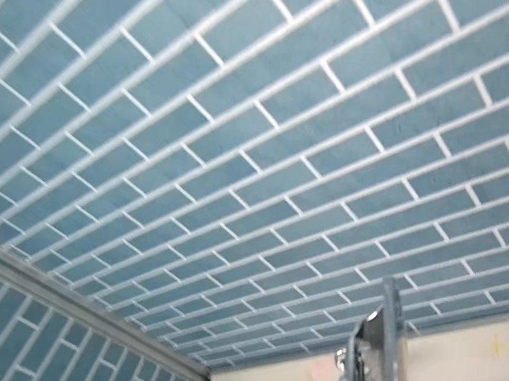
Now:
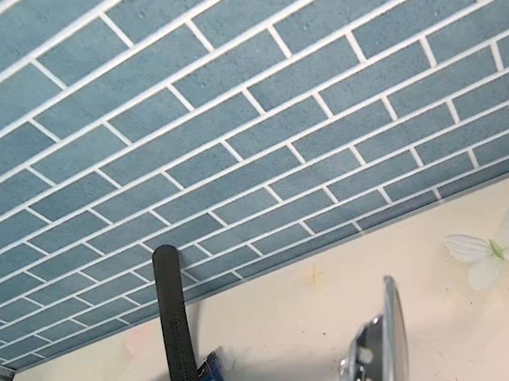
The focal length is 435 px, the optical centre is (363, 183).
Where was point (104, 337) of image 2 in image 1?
[287, 359]
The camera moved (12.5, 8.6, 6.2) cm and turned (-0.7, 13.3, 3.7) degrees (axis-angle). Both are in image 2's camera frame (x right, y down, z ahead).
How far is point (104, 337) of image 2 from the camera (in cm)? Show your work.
In image 1: (287, 359)
Lens distortion: small, but non-square pixels can throw off triangulation
Depth ~ 76.4 cm
